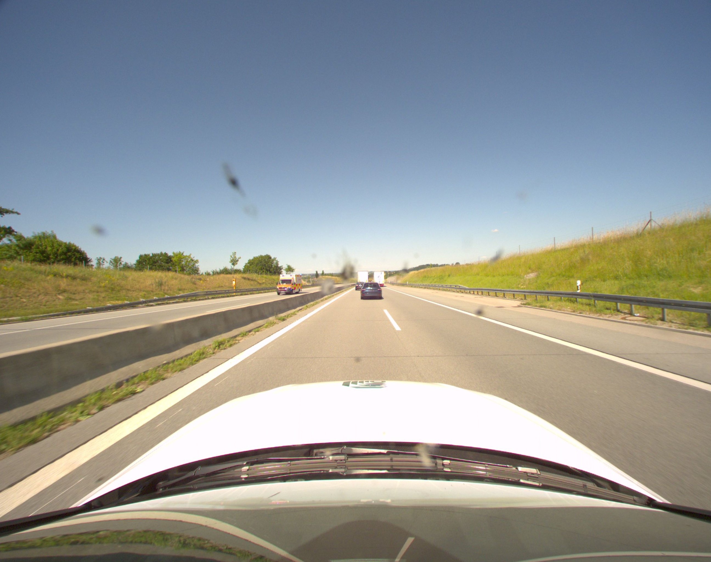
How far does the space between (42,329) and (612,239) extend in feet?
103

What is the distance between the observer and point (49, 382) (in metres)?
3.33

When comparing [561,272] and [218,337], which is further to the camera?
[561,272]

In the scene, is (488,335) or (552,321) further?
(552,321)

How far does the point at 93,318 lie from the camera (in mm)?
13804

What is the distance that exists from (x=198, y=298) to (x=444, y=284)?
3129 cm

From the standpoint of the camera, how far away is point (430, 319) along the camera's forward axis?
1048 centimetres

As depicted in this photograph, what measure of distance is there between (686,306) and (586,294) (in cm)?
470

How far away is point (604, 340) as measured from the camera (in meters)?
6.43

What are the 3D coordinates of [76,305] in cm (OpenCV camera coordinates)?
(-1971, 181, 1847)

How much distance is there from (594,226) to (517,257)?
8.67 metres

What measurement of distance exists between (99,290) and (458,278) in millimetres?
41034

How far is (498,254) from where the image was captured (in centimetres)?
3428

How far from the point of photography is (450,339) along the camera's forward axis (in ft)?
22.2

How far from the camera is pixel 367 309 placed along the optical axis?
14.3 m

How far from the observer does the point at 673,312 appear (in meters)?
8.91

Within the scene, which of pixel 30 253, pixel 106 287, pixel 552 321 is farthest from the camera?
pixel 30 253

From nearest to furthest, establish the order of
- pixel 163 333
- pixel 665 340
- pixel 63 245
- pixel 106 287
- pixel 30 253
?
pixel 163 333, pixel 665 340, pixel 106 287, pixel 30 253, pixel 63 245

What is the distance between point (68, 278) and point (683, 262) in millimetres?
38721

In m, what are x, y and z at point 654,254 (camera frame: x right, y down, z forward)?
(14.46, -1.23, 13.09)

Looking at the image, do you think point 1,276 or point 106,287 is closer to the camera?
point 1,276

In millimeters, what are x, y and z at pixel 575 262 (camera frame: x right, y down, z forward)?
(14743, -1148, 18220)

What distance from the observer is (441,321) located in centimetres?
974
